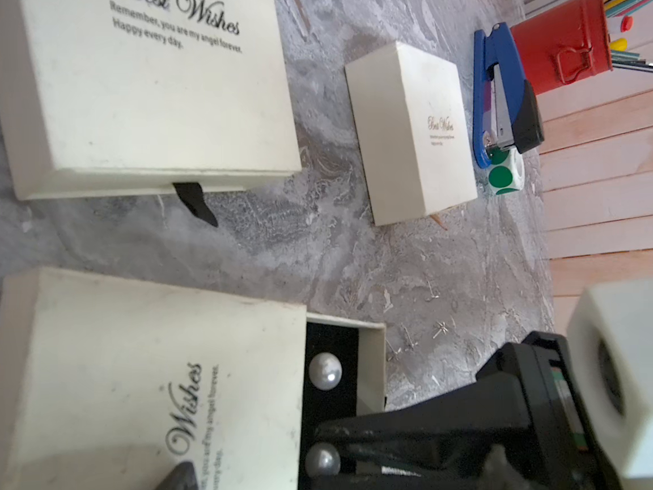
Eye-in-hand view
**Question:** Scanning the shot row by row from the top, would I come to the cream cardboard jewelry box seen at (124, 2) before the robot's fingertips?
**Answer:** Yes.

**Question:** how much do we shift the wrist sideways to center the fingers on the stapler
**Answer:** That's 6.6 inches right.

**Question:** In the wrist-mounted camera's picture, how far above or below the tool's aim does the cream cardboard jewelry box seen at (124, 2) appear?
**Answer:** Should be 3.9 inches up.

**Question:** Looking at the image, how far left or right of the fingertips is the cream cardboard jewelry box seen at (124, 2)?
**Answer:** It comes to 2.1 inches left.

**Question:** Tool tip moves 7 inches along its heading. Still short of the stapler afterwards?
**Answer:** Yes.

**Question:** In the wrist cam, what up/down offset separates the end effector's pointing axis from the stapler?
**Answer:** About 1.7 inches up.

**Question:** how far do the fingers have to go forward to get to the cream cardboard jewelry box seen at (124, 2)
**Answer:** Close to 1.9 inches.

